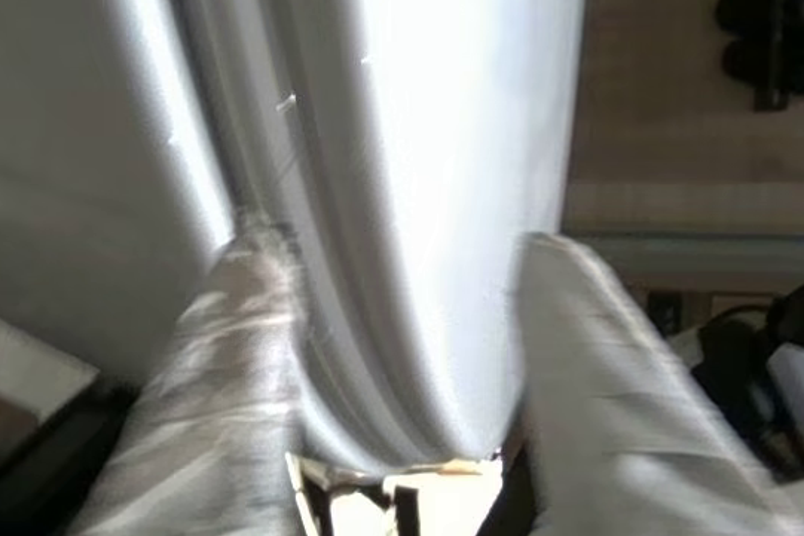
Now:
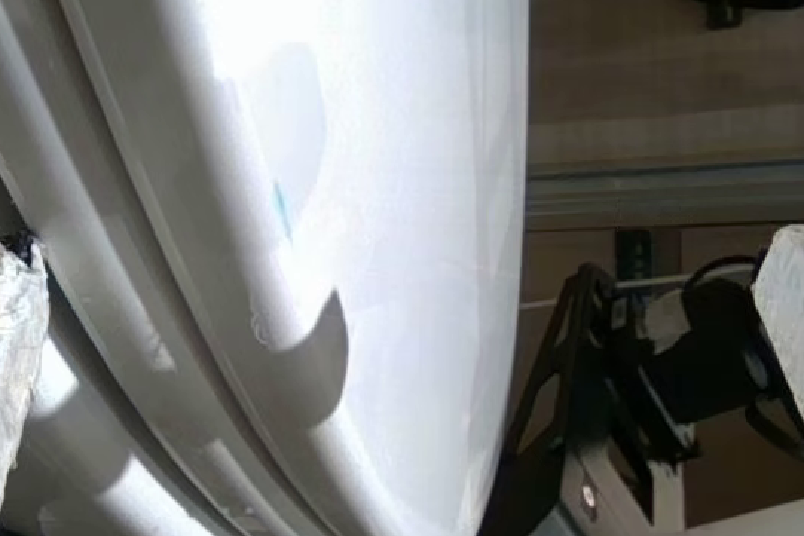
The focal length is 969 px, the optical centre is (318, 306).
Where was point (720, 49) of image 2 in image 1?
[764, 132]
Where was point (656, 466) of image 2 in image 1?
hidden
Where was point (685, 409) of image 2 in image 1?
hidden
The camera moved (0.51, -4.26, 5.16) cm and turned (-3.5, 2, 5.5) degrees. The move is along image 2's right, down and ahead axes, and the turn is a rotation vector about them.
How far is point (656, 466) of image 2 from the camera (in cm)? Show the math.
In image 1: hidden, so can't triangulate
Depth by eye ≈ 61.9 cm
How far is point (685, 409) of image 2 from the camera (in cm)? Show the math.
In image 1: hidden, so can't triangulate
Depth by eye ≈ 62.2 cm
